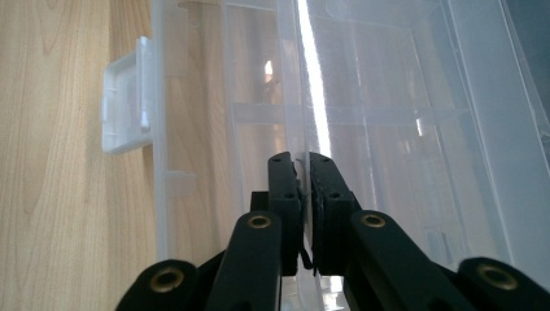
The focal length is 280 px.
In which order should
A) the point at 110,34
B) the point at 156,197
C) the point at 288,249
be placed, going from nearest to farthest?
the point at 288,249 < the point at 156,197 < the point at 110,34

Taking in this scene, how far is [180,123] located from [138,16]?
125 mm

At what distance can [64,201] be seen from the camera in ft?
0.748

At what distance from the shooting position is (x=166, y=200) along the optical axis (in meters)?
0.159

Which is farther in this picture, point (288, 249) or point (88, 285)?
point (88, 285)

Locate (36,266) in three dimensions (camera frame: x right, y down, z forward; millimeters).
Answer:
(-180, 84, 212)

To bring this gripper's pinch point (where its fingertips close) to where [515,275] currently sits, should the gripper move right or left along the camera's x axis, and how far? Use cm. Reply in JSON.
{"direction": "right", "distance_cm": 4.1}

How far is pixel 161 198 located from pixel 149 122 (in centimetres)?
4.9

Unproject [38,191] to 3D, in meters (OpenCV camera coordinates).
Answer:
(-0.189, 0.029, 0.224)

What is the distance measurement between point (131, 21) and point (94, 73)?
6.9cm

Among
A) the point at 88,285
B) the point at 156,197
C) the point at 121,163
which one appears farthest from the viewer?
the point at 121,163

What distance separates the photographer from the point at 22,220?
217mm

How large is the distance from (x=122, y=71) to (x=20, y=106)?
109 millimetres

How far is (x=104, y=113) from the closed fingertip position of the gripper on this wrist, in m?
0.163

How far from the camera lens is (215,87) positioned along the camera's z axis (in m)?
0.294

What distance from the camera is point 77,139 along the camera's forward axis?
0.796 feet

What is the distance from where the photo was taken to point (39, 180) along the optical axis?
0.744 feet

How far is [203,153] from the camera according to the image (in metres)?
0.272

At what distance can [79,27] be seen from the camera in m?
0.268

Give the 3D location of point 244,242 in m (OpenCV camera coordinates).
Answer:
(-0.007, 0.020, 0.066)

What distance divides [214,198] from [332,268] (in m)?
0.196

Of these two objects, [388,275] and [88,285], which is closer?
[388,275]

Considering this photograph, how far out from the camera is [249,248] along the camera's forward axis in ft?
0.209

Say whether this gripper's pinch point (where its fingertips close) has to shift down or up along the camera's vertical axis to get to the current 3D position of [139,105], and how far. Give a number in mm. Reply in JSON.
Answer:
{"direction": "up", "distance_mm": 37}

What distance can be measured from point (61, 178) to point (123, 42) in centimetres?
14.1

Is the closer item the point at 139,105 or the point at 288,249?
the point at 288,249

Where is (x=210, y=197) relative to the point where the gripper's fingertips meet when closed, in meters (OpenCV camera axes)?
(-0.068, 0.033, 0.151)
